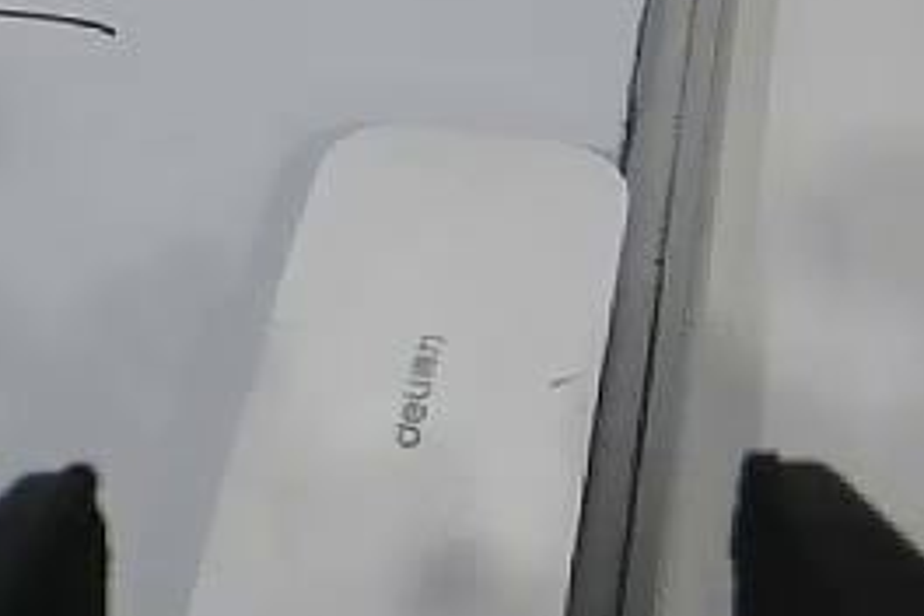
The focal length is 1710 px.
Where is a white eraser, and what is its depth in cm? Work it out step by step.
Location: (404, 463)
Edge pixels: (236, 443), (579, 495)
Size in pixels = √((579 - 236)² + (495 - 443)²) = 347 px
Physical size ≈ 6.0 cm
Distance from the camera = focal length × physical size / size in pixels = 1710 × 6.0 / 347 = 29.6 cm
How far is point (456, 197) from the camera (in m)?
0.331
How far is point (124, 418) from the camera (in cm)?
34.1
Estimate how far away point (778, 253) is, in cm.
36.3
